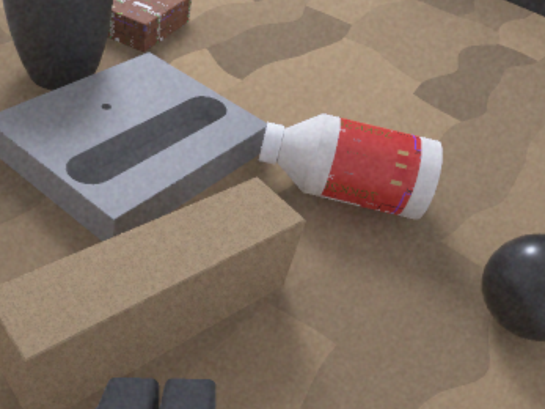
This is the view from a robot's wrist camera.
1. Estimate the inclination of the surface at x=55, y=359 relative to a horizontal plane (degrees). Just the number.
90
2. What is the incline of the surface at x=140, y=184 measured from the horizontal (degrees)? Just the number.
0
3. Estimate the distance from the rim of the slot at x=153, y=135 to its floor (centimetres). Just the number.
2.4
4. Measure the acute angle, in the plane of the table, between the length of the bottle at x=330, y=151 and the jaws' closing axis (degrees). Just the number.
10
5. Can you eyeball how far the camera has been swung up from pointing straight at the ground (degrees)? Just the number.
49
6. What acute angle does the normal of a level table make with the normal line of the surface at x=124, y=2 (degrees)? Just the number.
0
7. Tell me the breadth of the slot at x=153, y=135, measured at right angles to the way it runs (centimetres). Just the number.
3.4
